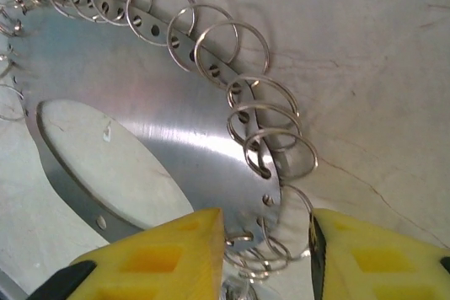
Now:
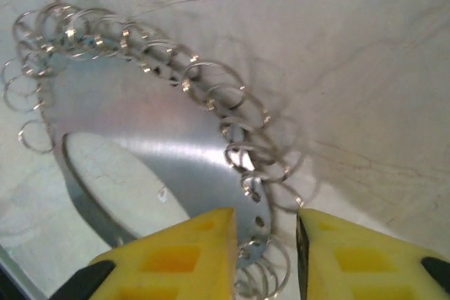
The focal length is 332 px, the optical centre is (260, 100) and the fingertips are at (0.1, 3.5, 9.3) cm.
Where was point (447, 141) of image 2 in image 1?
[359, 26]
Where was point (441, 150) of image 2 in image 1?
[354, 36]
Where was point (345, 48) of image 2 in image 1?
out of view
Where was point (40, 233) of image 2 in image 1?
[3, 212]
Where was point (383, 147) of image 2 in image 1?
[304, 43]
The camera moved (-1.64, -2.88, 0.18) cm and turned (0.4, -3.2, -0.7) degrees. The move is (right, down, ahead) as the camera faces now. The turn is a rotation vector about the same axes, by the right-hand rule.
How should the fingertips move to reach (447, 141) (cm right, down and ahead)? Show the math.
Match in image 1: (359, 26)
Lens distortion: small
Without the rotation = (359, 26) rotated by (-0.4, 3.2, 0.7) degrees = (380, 28)
Parallax in y = 28 - 141 = -113 px
Pixels from centre = 28 - 100 = -72 px
Depth = (focal length · move down - pixels from centre · move ahead) / parallax = (332 · (-2.88) - (-72) · 0.18) / (-113) = (-956.16 - (-12.96)) / (-113) = -943.2 / (-113) = 8.3 cm
Right of the camera = (x - centre x) · depth / focal length = (447 - 260) · 8.3 / 332 = 4.7 cm
Down from the camera = (y - centre y) · depth / focal length = (141 - 100) · 8.3 / 332 = 1.0 cm
Offset = (right, down, depth) - fingertips = (4.7, 1.0, 8.3) - (0.1, 3.5, 9.3) = (4.6, -2.5, -1.0) cm
Between the fingers? no
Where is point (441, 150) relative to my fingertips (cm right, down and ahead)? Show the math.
Match in image 1: (354, 36)
Lens distortion: small
Without the rotation = (354, 36) rotated by (-0.4, 3.2, 0.7) degrees = (375, 39)
Parallax in y = 39 - 150 = -111 px
Pixels from centre = 39 - 100 = -61 px
Depth = (focal length · move down - pixels from centre · move ahead) / parallax = (332 · (-2.88) - (-61) · 0.18) / (-111) = (-956.16 - (-10.98)) / (-111) = -945.18 / (-111) = 8.5 cm
Right of the camera = (x - centre x) · depth / focal length = (441 - 260) · 8.5 / 332 = 4.6 cm
Down from the camera = (y - centre y) · depth / focal length = (150 - 100) · 8.5 / 332 = 1.3 cm
Offset = (right, down, depth) - fingertips = (4.6, 1.3, 8.5) - (0.1, 3.5, 9.3) = (4.5, -2.2, -0.8) cm
Between the fingers? no
